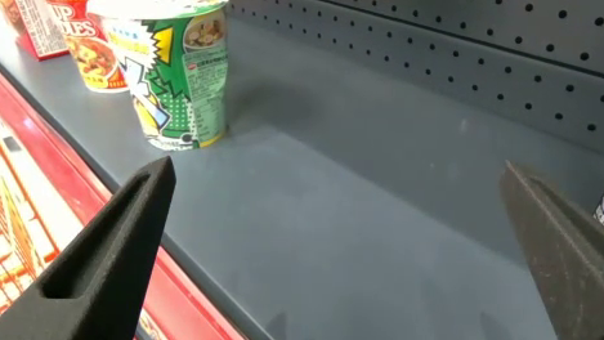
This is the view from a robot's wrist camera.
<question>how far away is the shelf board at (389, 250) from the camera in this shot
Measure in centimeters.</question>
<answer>Its depth is about 24.7 centimeters.</answer>
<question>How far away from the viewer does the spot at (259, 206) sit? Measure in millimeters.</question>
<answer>The depth is 282 millimeters.</answer>
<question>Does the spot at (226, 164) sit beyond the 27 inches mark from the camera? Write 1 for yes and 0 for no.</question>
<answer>0</answer>
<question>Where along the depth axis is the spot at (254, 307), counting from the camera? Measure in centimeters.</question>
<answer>Roughly 21.9 centimeters.</answer>
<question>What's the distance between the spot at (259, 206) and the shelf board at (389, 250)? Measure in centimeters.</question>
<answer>That's roughly 9.0 centimeters.</answer>
